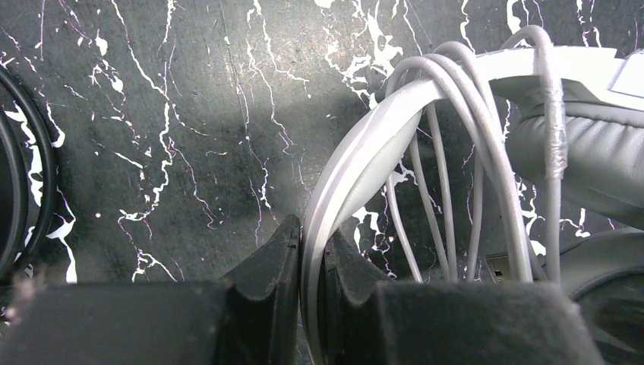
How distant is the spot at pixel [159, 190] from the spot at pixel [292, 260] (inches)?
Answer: approx. 5.8 in
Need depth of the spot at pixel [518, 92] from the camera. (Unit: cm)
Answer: approx. 11.9 cm
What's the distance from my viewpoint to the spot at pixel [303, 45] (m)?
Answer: approx. 0.204 m
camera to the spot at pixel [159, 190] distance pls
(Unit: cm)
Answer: approx. 20.9 cm
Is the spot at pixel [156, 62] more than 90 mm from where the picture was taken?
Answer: yes
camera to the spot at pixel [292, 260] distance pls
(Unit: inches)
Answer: approx. 3.8 in
